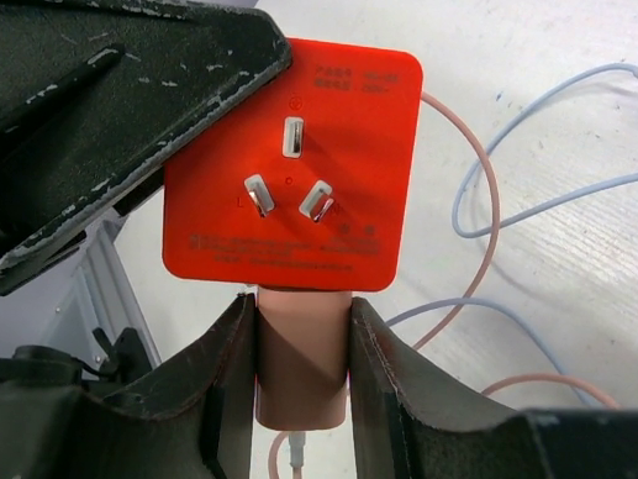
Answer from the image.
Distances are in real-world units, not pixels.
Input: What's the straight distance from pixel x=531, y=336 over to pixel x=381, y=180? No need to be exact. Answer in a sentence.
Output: Measured in 3D, the distance from pixel x=531, y=336 to pixel x=381, y=180 is 177 millimetres.
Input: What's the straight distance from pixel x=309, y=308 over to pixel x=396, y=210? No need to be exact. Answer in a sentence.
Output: Measured in 3D, the distance from pixel x=309, y=308 to pixel x=396, y=210 is 32 millimetres.
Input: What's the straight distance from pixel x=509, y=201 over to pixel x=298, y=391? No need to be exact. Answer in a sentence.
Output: Measured in 3D, the distance from pixel x=509, y=201 to pixel x=298, y=391 is 209 millimetres.
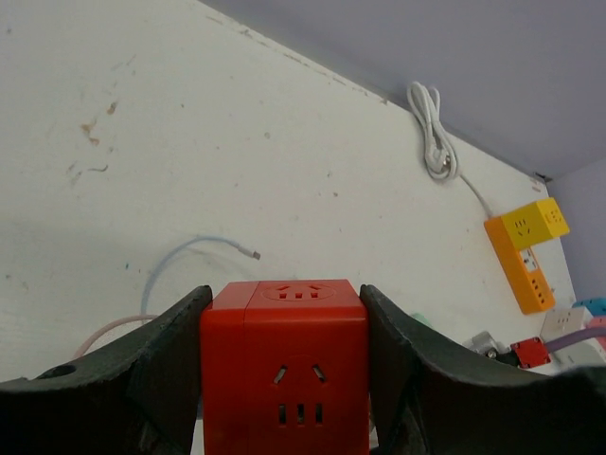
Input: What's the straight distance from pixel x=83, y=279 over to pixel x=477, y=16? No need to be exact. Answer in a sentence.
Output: Measured in 3D, the distance from pixel x=83, y=279 to pixel x=477, y=16 is 562 millimetres.
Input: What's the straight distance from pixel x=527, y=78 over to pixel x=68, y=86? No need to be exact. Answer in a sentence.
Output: Measured in 3D, the distance from pixel x=527, y=78 to pixel x=68, y=86 is 631 millimetres.
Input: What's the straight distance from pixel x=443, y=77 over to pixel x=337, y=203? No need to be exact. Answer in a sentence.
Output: Measured in 3D, the distance from pixel x=443, y=77 to pixel x=337, y=203 is 311 millimetres.
